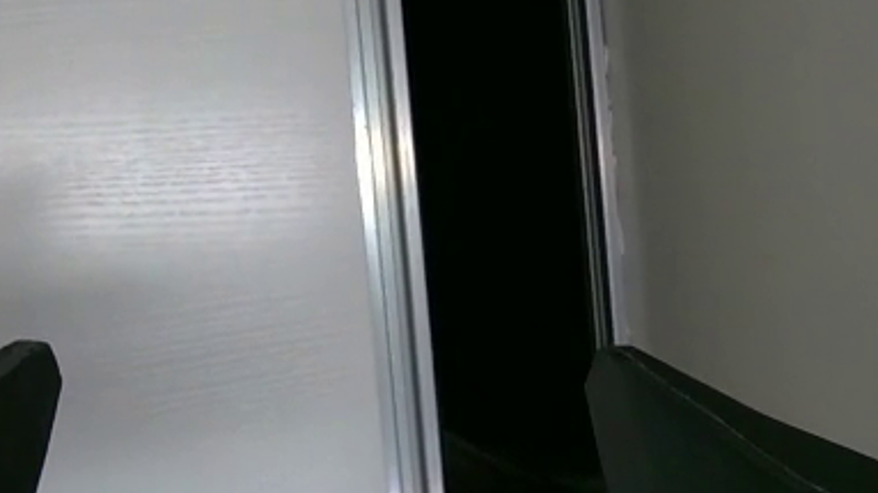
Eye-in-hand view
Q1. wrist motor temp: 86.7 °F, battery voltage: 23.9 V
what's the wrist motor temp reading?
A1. 86.7 °F

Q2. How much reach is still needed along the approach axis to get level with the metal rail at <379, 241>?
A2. ~23.6 cm

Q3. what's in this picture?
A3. a close view of a pale panel with a shiny metal edge beside a dark gap and a plain grey wall, with dark gripper fingers at the bottom.

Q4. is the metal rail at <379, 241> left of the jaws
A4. no

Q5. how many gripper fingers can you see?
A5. two

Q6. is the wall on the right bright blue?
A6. no, it's grey

